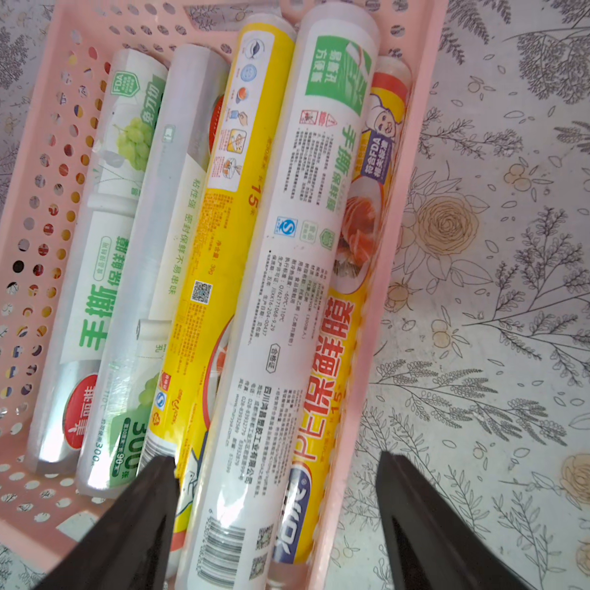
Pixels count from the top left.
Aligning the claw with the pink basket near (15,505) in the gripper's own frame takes 168 mm to the left and 123 mm down.
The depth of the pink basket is 213 mm.
